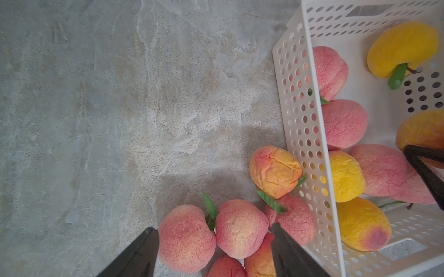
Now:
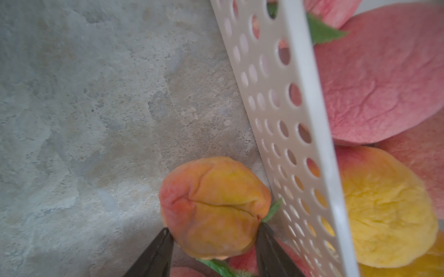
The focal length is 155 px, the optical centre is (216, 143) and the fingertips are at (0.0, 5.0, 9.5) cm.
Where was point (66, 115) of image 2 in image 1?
[206, 109]
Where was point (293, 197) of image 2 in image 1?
[307, 162]
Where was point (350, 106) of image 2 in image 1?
[330, 128]
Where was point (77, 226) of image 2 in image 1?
[190, 165]
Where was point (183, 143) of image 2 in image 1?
[252, 136]
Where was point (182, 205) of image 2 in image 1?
[267, 158]
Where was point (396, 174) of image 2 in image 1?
[347, 156]
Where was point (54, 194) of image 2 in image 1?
[187, 144]
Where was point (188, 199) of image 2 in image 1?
[270, 157]
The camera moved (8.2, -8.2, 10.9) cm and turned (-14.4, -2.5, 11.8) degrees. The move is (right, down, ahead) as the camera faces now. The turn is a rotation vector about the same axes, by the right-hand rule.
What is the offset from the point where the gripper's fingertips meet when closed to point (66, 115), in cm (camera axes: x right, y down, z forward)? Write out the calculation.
Match in image 1: (206, 109)
Lens distortion: small
Corrected for the turn = (206, 109) rotated by (14.4, 2.5, -11.8) degrees = (201, 68)
Disparity in x = 201 - 66 = 135 px
Pixels from centre = 201 - 216 = -15 px
Depth = (focal length * move right - pixels from centre * move ahead) / disparity = (155 * 8.2 - (-15) * 10.9) / 135 = (1271 - (-163.5)) / 135 = 1434.5 / 135 = 10.6 cm
Right of the camera = (x - centre x) * depth / focal length = (66 - 216) * 10.6 / 155 = -10.3 cm
Down from the camera = (y - centre y) * depth / focal length = (115 - 143) * 10.6 / 155 = -1.9 cm
Offset = (right, down, depth) - fingertips = (-10.3, -1.9, 10.6) - (0.0, 5.0, 9.5) = (-10.3, -6.9, 1.1) cm
Between the fingers? no
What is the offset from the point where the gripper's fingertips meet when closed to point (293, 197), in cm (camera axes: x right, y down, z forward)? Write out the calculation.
Match in image 1: (307, 162)
Lens distortion: small
Corrected for the turn = (307, 162) rotated by (14.4, 2.5, -11.8) degrees = (316, 102)
Disparity in y = 102 - 197 = -95 px
Pixels from centre = 102 - 143 = -41 px
Depth = (focal length * move down - pixels from centre * move ahead) / disparity = (155 * (-8.2) - (-41) * 10.9) / (-95) = (-1271 - (-446.9)) / (-95) = -824.1 / (-95) = 8.7 cm
Right of the camera ≈ 4.3 cm
Down from the camera ≈ 2.8 cm
Offset = (right, down, depth) - fingertips = (4.3, 2.8, 8.7) - (0.0, 5.0, 9.5) = (4.3, -2.2, -0.8) cm
Between the fingers? no
